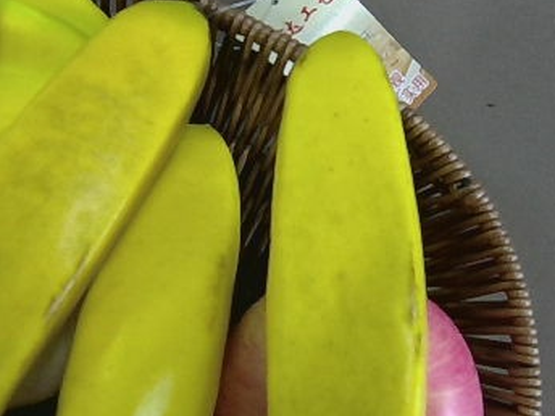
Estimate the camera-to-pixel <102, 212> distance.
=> about 0.184 m
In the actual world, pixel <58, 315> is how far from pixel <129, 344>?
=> about 0.019 m
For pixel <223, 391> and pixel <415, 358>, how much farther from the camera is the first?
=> about 0.039 m
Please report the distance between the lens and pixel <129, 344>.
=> about 0.186 m
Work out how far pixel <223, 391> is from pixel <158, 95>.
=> about 0.081 m
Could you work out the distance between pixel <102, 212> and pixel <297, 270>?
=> about 0.050 m
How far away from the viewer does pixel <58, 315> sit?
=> about 0.179 m
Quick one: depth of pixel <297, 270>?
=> about 0.173 m
